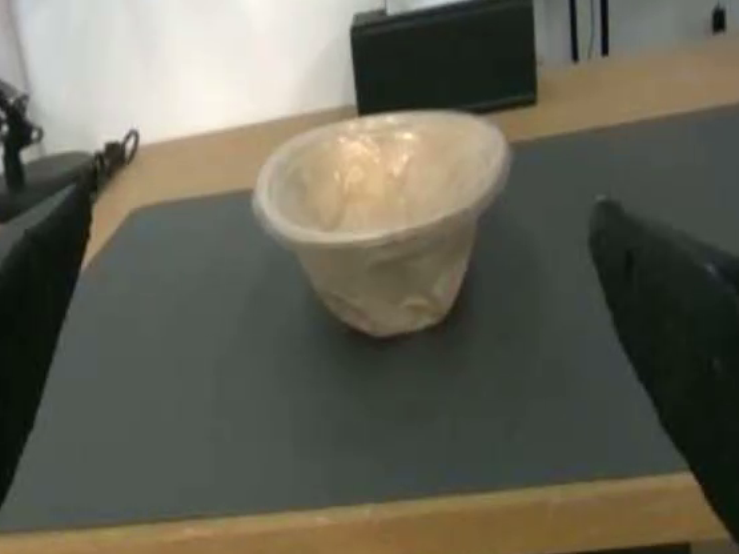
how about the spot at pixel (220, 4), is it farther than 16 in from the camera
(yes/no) Yes
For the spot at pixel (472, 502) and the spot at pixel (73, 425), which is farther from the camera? The spot at pixel (73, 425)
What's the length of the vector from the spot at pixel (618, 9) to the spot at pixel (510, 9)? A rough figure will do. About 98 in
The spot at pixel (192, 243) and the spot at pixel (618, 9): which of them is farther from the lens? The spot at pixel (618, 9)
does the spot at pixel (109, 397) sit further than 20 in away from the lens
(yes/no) No
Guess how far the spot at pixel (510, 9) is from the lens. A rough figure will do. About 28 in
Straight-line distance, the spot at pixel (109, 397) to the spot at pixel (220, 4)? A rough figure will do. About 23 in
